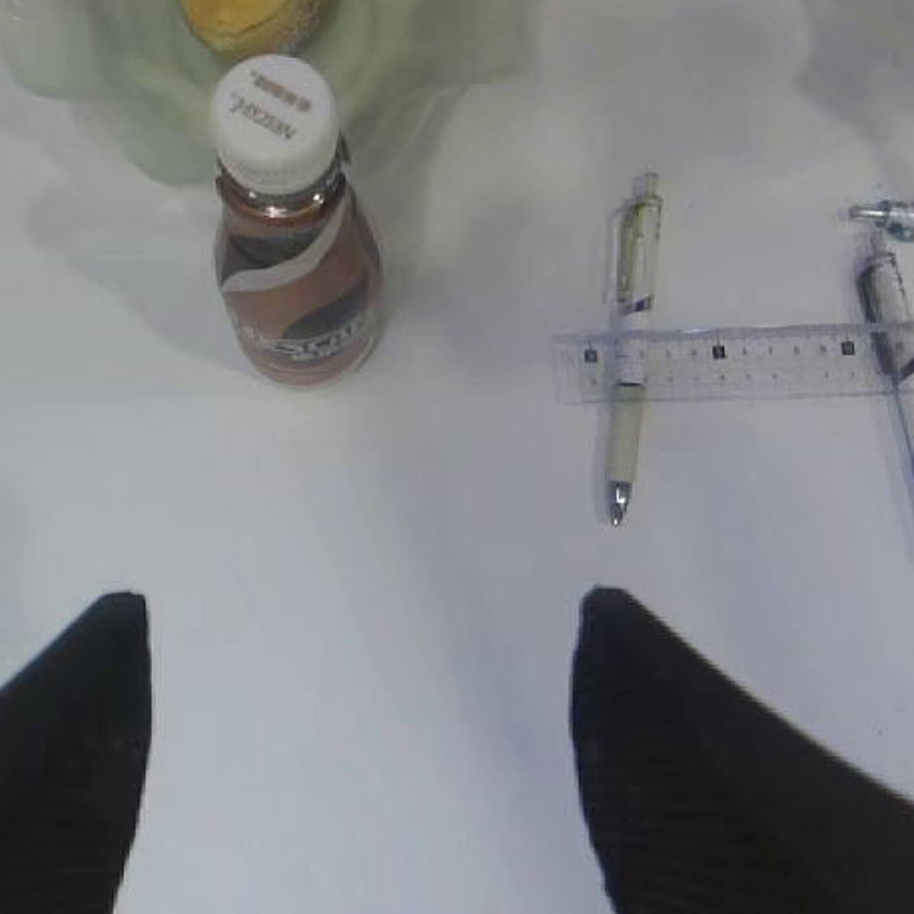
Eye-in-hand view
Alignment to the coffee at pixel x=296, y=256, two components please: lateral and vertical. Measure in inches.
left: 0.7 and up: 0.4
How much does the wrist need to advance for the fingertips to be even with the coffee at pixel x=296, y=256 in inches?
7.1
